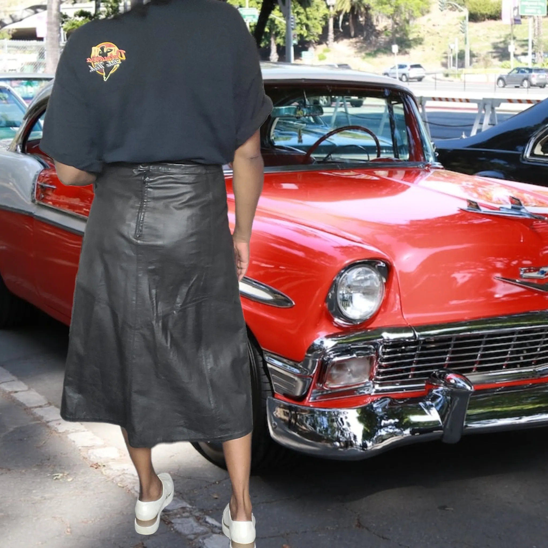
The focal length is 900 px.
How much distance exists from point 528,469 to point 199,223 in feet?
5.84

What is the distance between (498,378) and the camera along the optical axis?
3.08 metres

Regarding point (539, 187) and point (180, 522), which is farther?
point (539, 187)

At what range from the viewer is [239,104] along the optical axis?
2.40 metres

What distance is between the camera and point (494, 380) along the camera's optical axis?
307 centimetres

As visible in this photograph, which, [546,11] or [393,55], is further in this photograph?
[393,55]

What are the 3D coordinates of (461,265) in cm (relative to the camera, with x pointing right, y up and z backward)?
(63, 3, -302)

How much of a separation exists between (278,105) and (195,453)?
1600 millimetres

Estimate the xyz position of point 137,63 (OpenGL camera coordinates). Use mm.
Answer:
(-345, 530, -2279)

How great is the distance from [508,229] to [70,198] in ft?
6.38

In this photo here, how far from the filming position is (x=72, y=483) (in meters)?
3.29

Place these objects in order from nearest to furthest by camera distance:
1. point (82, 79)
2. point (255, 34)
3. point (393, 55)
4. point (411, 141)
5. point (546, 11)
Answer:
point (82, 79), point (411, 141), point (255, 34), point (546, 11), point (393, 55)

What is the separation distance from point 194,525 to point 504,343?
120 centimetres

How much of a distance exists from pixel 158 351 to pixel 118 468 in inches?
45.8

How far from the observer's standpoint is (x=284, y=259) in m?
3.00

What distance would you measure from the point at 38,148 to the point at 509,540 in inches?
129

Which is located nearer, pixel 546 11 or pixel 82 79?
pixel 82 79

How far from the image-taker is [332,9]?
6188 cm

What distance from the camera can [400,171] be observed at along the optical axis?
13.8ft

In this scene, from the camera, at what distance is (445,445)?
12.0 ft

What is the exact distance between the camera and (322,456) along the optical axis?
9.32ft

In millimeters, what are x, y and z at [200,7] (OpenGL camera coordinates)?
(-190, 691, -2342)

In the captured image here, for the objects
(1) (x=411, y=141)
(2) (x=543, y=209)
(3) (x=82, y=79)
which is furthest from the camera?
(1) (x=411, y=141)
